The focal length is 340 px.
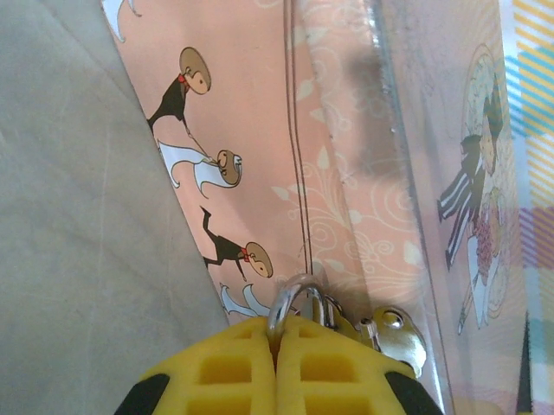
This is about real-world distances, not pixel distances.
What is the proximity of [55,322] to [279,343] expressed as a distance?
6.6 cm

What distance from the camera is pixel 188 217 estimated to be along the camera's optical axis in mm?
127

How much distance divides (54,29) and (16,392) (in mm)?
101

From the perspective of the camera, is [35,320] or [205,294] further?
[205,294]

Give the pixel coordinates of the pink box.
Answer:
[260, 130]

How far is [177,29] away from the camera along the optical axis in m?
0.092

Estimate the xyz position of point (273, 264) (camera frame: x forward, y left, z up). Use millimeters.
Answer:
(106, 0, -18)

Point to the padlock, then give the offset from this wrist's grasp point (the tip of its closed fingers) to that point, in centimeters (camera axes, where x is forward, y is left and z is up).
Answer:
(284,298), offset (-0.8, -0.2, 1.3)

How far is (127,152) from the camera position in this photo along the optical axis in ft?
0.372

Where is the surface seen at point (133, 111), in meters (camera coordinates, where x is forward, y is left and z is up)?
(0.116, 0.047, 0.033)

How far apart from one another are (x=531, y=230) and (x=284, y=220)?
1.412 feet

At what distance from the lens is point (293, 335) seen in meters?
0.080

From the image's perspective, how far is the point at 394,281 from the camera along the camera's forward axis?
7.8 centimetres

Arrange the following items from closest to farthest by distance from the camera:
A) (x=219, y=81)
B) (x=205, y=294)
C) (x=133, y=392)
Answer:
(x=133, y=392)
(x=219, y=81)
(x=205, y=294)

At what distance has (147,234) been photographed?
4.65 inches

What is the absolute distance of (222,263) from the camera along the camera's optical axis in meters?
0.125

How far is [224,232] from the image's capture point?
116 millimetres

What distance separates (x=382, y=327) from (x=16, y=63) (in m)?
0.118

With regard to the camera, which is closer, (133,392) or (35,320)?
(133,392)
